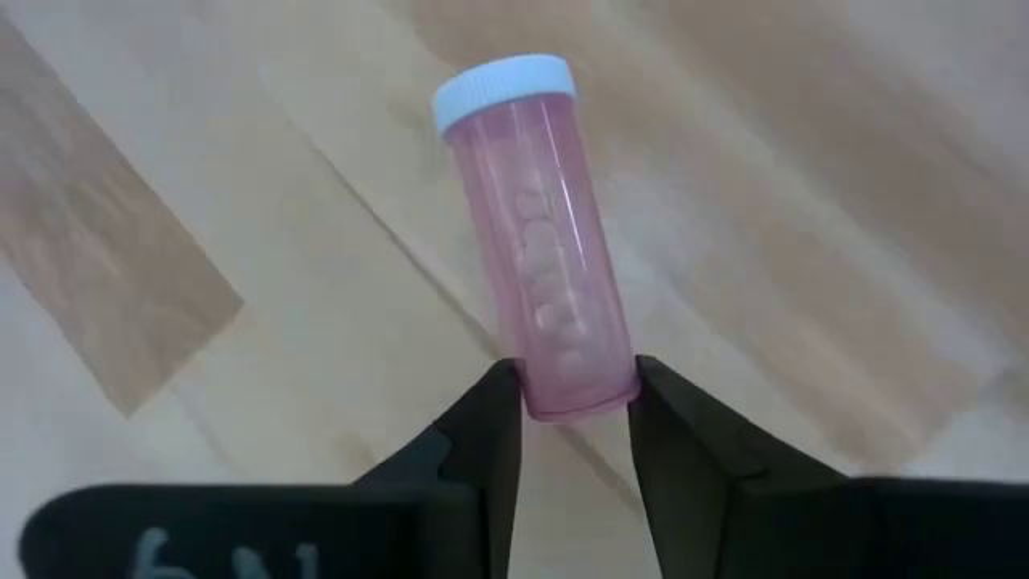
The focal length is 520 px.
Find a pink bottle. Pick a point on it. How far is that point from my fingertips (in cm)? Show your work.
Where the fingertips would meet: pixel (576, 381), depth ≈ 10.9 cm
Pink bottle: pixel (541, 242), depth ≈ 9.5 cm
Ahead = object depth − fingertip depth = 9.5 − 10.9 = -1.4 cm
Right of the fingertips ≈ -0.8 cm
Down from the fingertips ≈ -2.8 cm
Distance = √(ahead² + right² + down²) = √((-1.4)² + (-0.8)² + (-2.8)²) = 3.2 cm
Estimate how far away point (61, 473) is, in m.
0.146
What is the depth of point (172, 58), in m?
0.157
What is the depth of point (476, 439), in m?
0.070
